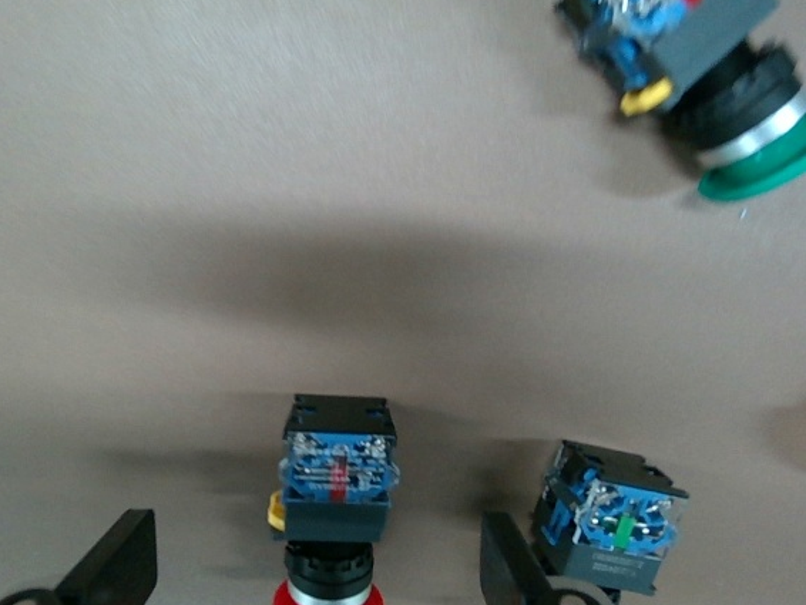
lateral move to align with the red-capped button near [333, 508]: 4 millimeters right
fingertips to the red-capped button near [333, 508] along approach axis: 10 millimeters
